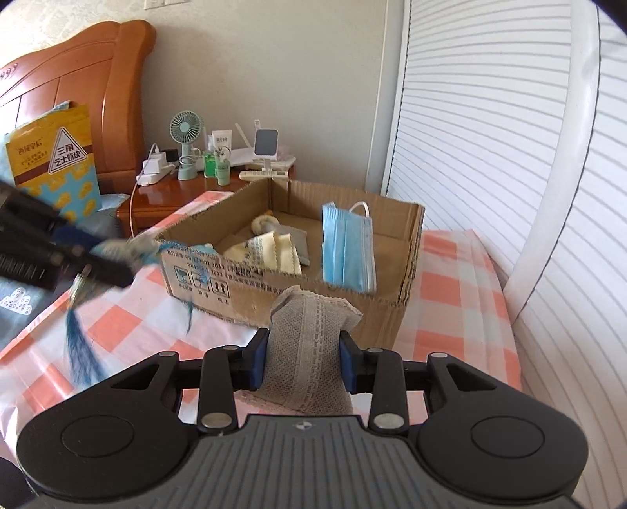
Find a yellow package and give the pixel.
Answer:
[55,156]

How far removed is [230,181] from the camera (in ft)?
2.609

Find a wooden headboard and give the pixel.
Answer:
(78, 78)

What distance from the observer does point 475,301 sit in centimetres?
33.1

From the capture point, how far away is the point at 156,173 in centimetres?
77.4

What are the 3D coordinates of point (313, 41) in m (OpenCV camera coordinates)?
(0.031, -0.761, 0.760)

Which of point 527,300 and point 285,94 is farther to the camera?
point 285,94

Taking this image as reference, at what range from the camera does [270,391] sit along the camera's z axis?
0.386 feet

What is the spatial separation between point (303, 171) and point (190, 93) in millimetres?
514

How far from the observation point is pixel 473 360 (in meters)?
0.254

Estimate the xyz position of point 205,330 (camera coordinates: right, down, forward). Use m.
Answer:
(-0.102, 0.063, 0.285)

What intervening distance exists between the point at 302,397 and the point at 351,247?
0.207 meters

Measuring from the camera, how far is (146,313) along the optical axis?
0.975 feet

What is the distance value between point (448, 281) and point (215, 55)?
0.980m

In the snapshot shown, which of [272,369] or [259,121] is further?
[259,121]

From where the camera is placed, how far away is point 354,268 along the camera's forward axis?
300mm

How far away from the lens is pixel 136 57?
0.617 meters

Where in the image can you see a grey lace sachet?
[309,352]

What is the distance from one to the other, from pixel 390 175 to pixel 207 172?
2.042 ft

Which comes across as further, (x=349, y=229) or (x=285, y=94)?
(x=285, y=94)
